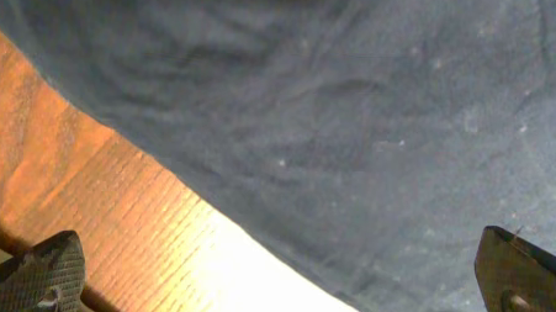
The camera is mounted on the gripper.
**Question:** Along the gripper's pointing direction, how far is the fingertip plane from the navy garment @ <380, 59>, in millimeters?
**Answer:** 103

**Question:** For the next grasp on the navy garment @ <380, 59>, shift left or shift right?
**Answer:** right

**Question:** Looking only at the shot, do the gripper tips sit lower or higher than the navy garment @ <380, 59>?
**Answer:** lower

